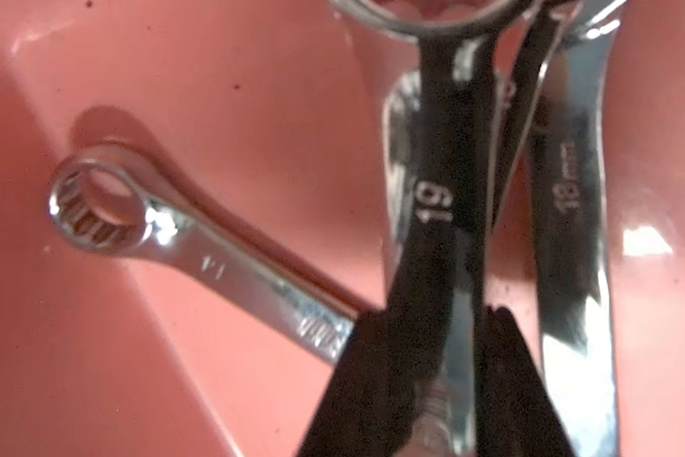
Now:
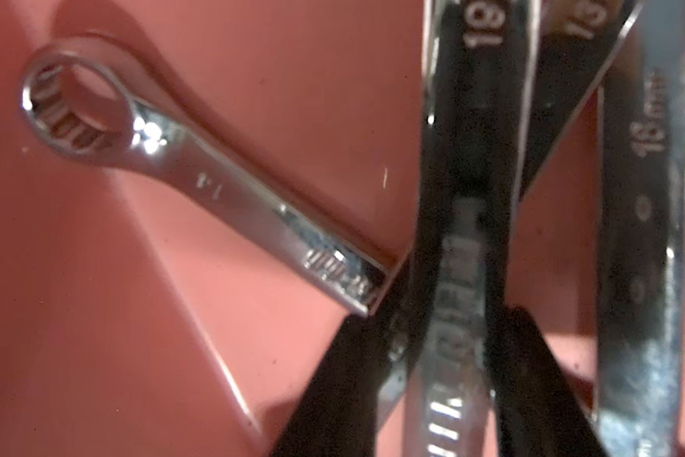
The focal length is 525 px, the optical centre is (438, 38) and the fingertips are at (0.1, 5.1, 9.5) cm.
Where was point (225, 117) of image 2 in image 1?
[225, 205]
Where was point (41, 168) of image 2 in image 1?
[63, 263]
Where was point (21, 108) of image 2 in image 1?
[48, 213]
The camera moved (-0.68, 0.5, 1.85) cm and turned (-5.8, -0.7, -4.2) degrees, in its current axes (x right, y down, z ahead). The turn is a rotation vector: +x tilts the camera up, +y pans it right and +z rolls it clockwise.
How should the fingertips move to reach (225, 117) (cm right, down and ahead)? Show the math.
Match in image 1: (225, 205)
Lens distortion: small, but non-square pixels can throw off triangulation
Estimated depth ≈ 9.5 cm
Right of the camera = (x - centre x) * depth / focal length = (225 - 438) * 9.5 / 525 = -3.9 cm
Down from the camera = (y - centre y) * depth / focal length = (117 - 38) * 9.5 / 525 = 1.4 cm
Offset = (right, down, depth) - fingertips = (-3.9, 1.4, 9.5) - (0.1, 5.1, 9.5) = (-4.0, -3.7, 0.0) cm
Is that point where the fingertips would close? no
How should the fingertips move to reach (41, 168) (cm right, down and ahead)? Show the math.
Match in image 1: (63, 263)
Lens distortion: small
Corrected for the turn = (63, 263) rotated by (5.8, 0.7, 4.2) degrees = (72, 175)
Disparity in x = 72 - 41 = 31 px
Pixels from centre = 72 - 438 = -366 px
Depth = (focal length * move right - pixels from centre * move ahead) / disparity = (525 * (-0.68) - (-366) * 1.85) / 31 = (-357 - (-677.1)) / 31 = 320.1 / 31 = 10.3 cm
Right of the camera ≈ -7.8 cm
Down from the camera ≈ 2.4 cm
Offset = (right, down, depth) - fingertips = (-7.8, 2.4, 10.3) - (0.1, 5.1, 9.5) = (-7.9, -2.7, 0.8) cm
Is that point where the fingertips would close? no
